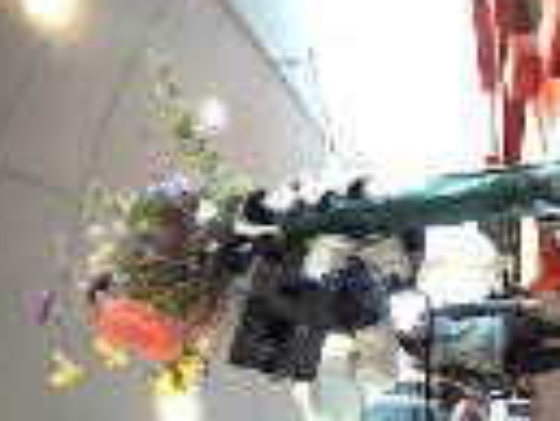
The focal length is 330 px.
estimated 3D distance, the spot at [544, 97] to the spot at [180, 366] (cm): 258.0
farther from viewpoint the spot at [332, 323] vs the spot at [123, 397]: spot at [123, 397]
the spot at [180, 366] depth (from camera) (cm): 29.6
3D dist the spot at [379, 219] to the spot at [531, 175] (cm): 10.4
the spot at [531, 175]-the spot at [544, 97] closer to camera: spot at [531, 175]
